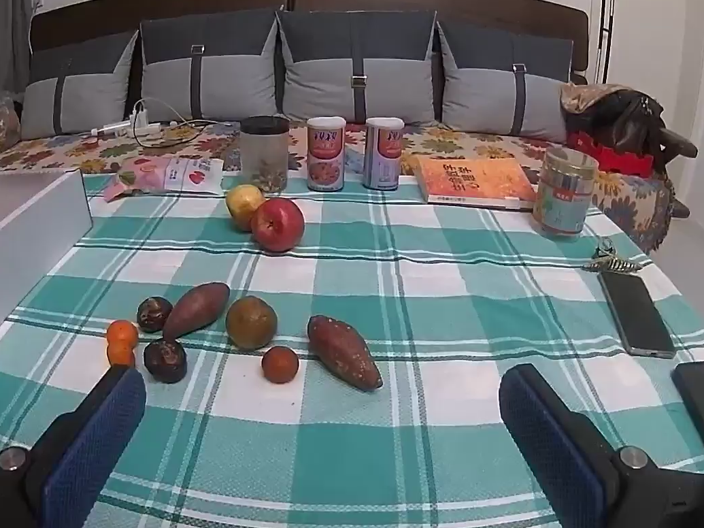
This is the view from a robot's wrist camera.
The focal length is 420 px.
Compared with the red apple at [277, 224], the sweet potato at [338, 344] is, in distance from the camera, closer.
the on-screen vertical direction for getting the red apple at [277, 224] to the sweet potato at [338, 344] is down
